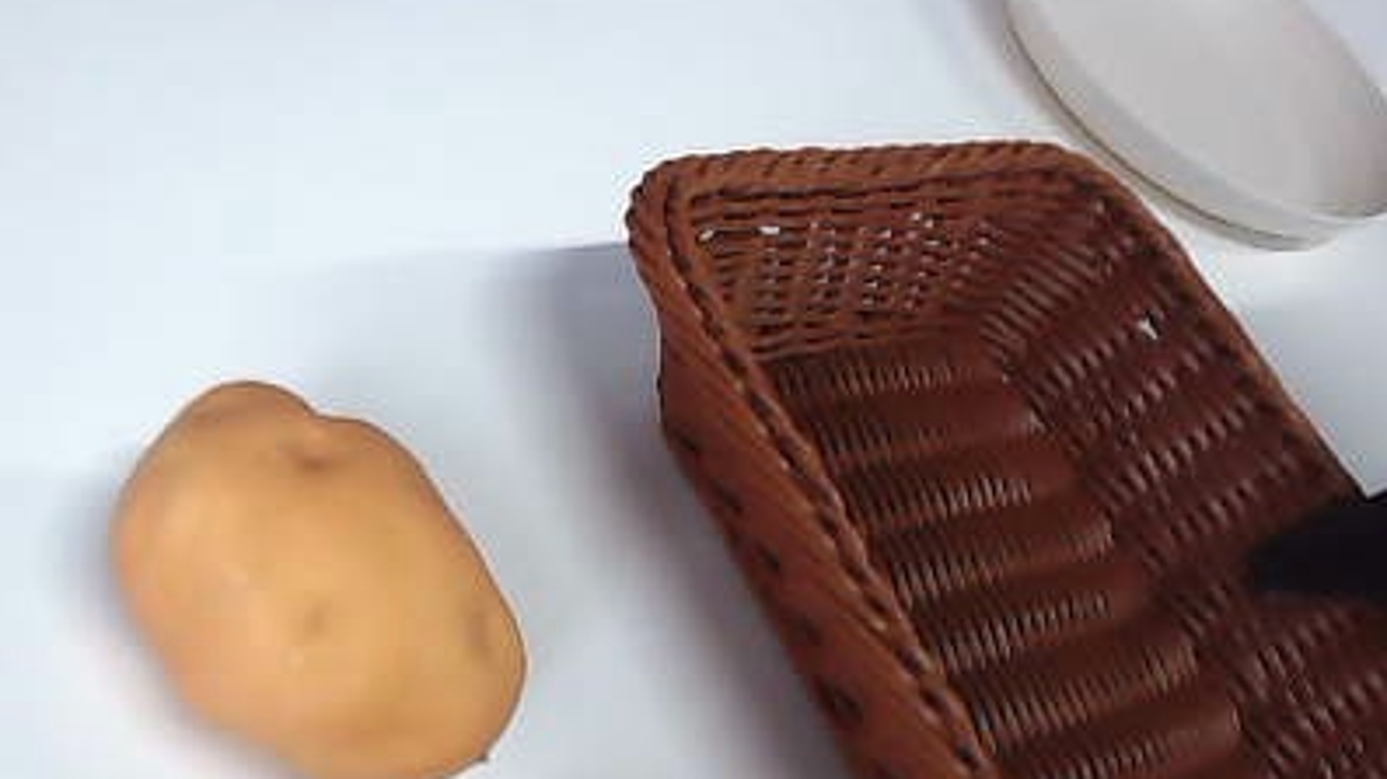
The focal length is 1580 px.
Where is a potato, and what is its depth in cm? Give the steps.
Location: (302, 578)
Edges: (175, 687), (446, 507)
Apparent size = √((446 - 175)² + (687 - 507)²) = 325 px
True size ≈ 6.5 cm
Distance = focal length × true size / apparent size = 1580 × 6.5 / 325 = 31.6 cm
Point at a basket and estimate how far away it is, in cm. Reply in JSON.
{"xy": [993, 455], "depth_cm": 45.6}
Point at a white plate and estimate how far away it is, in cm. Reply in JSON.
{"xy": [1172, 43], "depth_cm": 69.6}
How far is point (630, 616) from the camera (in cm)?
40.3
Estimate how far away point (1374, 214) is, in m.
0.636
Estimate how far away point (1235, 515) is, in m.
0.421
